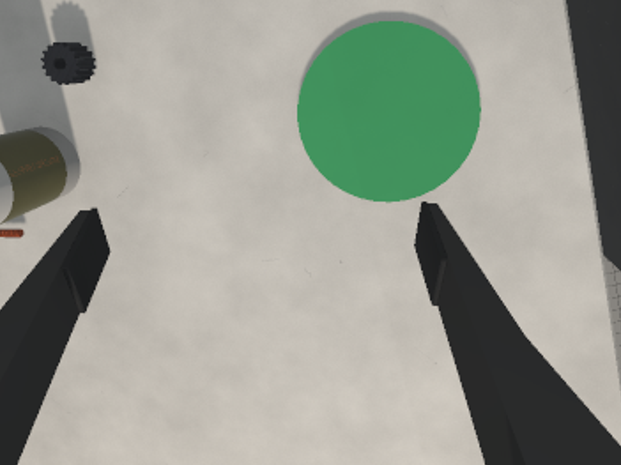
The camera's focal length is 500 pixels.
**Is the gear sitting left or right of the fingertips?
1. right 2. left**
2.

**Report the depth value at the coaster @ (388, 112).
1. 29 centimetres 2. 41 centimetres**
1.

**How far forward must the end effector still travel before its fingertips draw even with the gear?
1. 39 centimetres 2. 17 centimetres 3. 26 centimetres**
2.

